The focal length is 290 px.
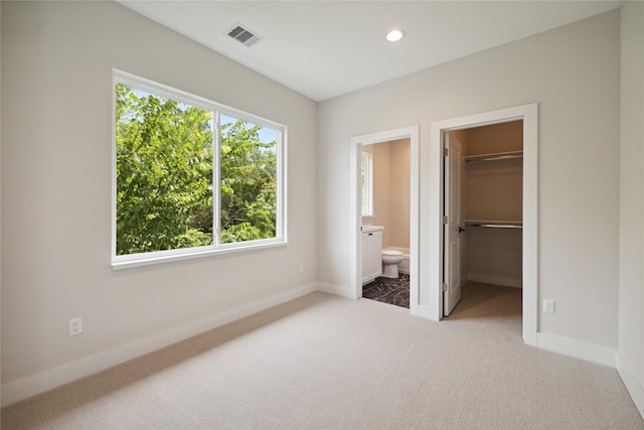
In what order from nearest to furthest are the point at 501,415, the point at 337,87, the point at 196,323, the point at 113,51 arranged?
1. the point at 501,415
2. the point at 113,51
3. the point at 196,323
4. the point at 337,87

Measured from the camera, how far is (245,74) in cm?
312

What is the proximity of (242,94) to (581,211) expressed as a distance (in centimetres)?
327

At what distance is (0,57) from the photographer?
66.4 inches

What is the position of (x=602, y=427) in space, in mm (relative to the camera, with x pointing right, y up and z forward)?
(1506, -1141, 1551)

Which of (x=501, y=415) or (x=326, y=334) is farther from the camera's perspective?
(x=326, y=334)

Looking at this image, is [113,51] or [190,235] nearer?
[113,51]

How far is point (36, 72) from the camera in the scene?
5.98ft

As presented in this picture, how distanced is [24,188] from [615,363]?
423 centimetres

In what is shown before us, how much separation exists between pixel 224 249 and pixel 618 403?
3.14 m

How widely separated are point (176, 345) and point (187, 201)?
4.15 ft

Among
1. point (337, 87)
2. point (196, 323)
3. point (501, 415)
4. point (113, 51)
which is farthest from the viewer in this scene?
point (337, 87)

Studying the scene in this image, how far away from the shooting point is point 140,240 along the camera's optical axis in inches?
95.3

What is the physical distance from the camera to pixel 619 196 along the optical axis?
83.9 inches

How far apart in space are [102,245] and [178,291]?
0.72 meters

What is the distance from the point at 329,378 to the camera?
2.01 m

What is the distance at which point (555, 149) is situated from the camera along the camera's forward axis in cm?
238

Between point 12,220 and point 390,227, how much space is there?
5.36m

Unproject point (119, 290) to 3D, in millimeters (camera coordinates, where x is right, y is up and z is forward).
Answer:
(-1544, -575, 2197)

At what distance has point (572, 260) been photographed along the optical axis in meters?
2.33

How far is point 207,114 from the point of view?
288 cm

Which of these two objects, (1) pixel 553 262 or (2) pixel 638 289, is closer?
(2) pixel 638 289

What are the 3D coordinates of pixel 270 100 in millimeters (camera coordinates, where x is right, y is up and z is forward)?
(-613, 1356, 3412)
